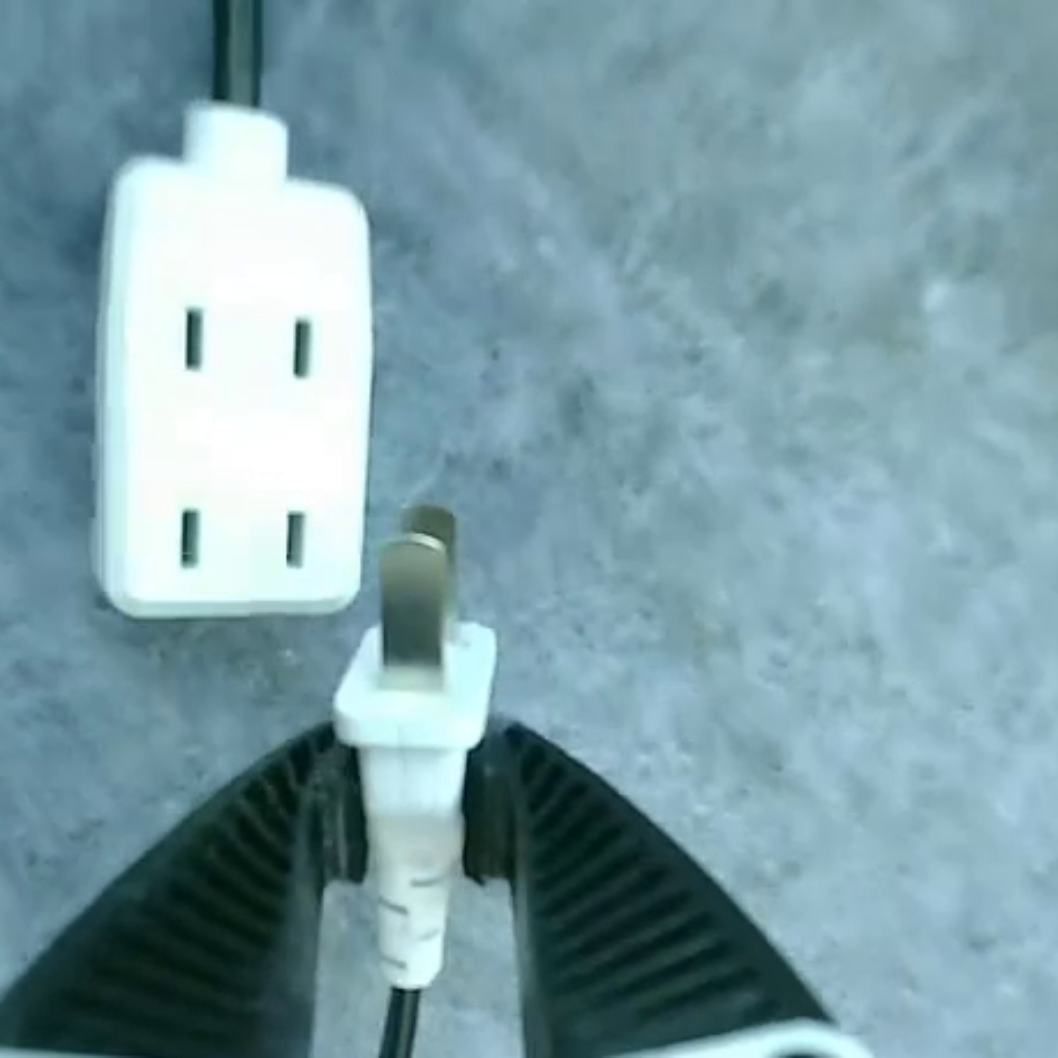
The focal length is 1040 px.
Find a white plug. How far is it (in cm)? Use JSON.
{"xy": [236, 301], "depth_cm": 11.0}
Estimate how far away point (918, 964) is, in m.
0.16
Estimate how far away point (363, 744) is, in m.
0.11
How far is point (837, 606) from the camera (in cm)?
14.9
